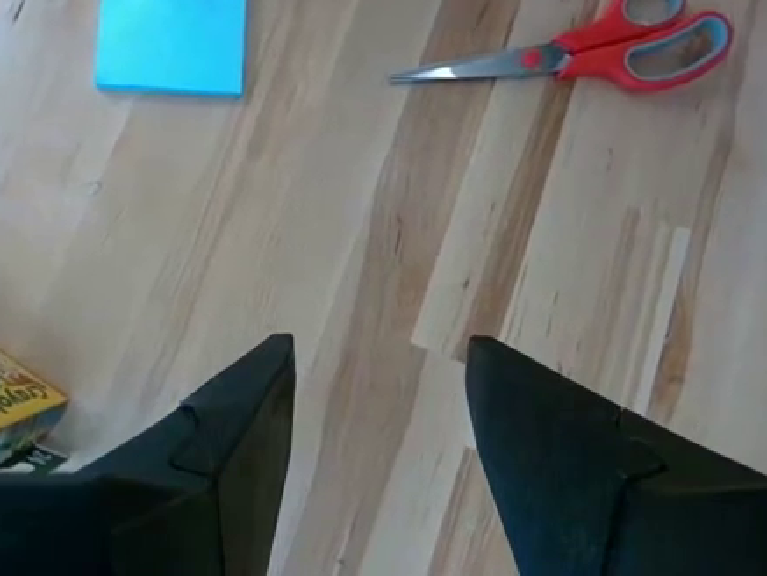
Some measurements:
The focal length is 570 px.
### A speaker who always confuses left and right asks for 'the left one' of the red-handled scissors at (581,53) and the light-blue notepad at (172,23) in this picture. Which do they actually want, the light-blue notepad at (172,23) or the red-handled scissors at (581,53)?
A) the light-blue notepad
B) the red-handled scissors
B

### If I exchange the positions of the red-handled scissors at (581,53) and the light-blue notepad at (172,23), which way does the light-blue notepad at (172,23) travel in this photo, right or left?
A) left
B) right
B

